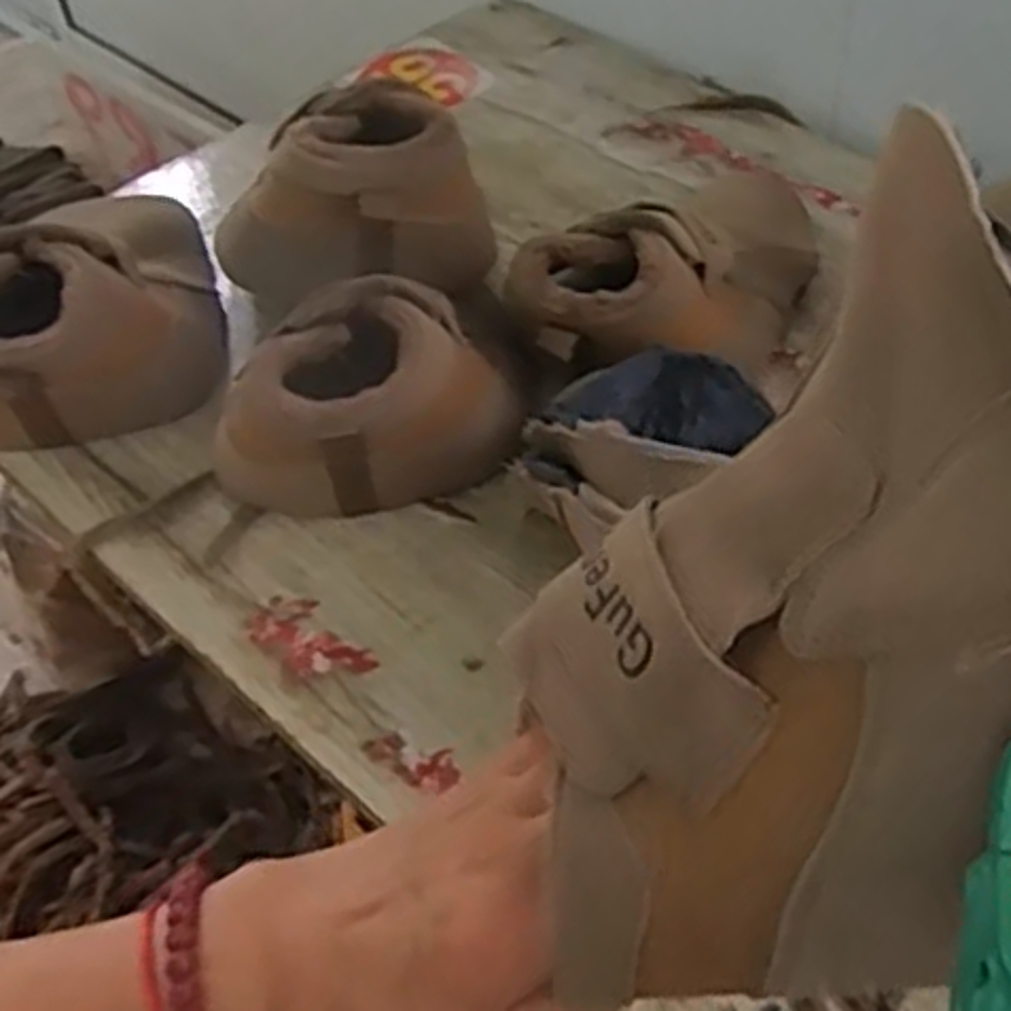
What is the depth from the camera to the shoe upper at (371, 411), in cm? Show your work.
Opposite edges: (220, 405), (529, 405)
Real size across the view ≈ 16.6 cm
Size in the image = 529 - 220 = 309 px
Focal length ≈ 1180 px
Depth = focal length · real size / size in the image = 1180 · 16.6 / 309 = 63.4 cm
